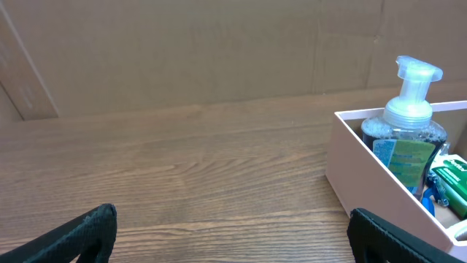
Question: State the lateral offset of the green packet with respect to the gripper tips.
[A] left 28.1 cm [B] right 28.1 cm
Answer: B

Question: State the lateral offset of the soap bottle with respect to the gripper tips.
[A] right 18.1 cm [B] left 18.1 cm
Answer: A

